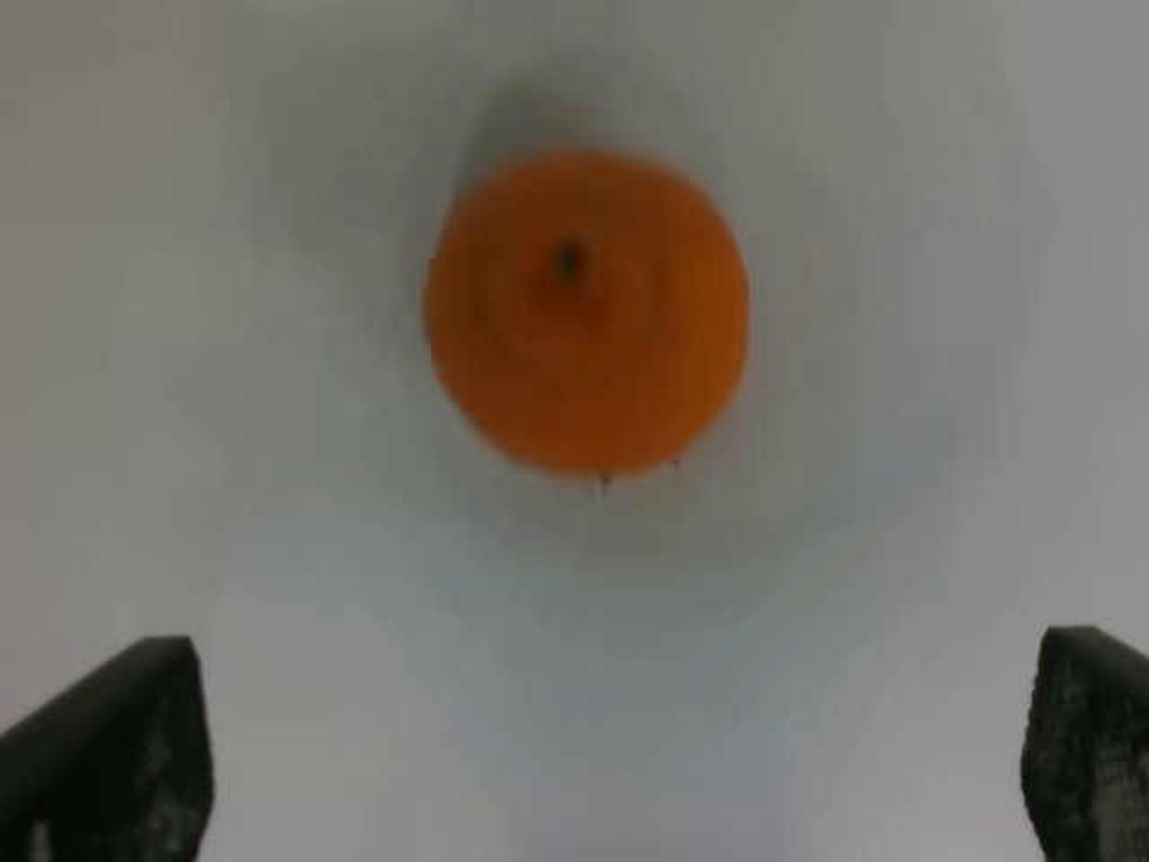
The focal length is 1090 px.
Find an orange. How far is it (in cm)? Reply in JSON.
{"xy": [584, 306], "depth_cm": 23.6}
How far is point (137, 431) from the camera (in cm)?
31.0
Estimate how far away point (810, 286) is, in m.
0.312
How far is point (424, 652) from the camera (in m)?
0.301
